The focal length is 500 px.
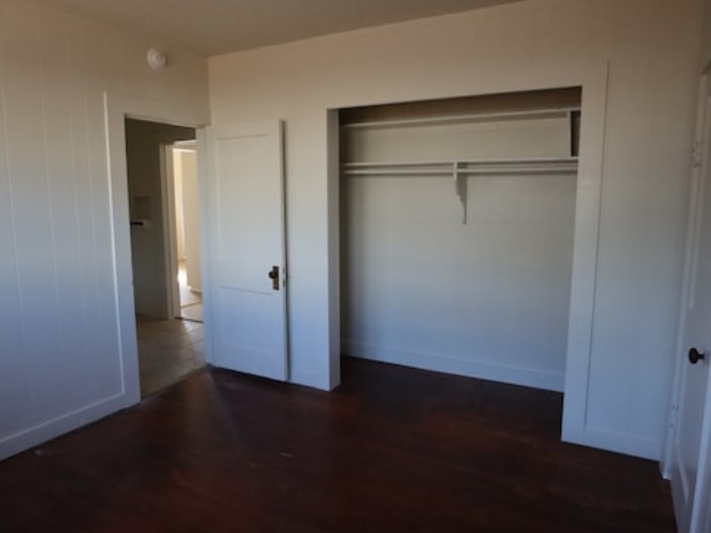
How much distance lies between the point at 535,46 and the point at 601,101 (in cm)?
49

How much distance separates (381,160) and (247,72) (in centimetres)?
124

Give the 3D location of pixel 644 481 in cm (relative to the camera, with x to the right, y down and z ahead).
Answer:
(149, 111, 257)

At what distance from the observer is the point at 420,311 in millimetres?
4155

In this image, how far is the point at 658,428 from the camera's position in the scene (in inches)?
108

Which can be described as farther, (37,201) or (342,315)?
(342,315)

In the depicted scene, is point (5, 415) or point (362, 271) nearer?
point (5, 415)

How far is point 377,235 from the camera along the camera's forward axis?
13.8 feet

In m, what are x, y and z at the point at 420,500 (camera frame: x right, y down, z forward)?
(0.31, 1.14, 2.43)

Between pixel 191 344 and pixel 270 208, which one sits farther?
pixel 191 344

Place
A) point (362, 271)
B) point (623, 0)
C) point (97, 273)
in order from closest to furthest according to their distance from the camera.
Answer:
point (623, 0)
point (97, 273)
point (362, 271)

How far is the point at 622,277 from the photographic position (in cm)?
271

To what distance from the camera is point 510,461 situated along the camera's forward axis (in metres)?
2.78

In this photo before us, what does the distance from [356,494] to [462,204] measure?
7.37 ft

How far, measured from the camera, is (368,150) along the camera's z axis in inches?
162

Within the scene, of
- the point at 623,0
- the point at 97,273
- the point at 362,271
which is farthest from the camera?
the point at 362,271

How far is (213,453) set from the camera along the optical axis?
2.86 m

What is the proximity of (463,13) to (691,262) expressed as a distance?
1853 millimetres

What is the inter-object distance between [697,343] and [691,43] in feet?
4.84

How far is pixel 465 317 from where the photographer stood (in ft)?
13.0

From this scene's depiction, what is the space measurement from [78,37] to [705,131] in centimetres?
341

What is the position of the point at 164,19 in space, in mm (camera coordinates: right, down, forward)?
(-1169, -1515, 3018)

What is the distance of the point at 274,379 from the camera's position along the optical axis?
3.94 meters
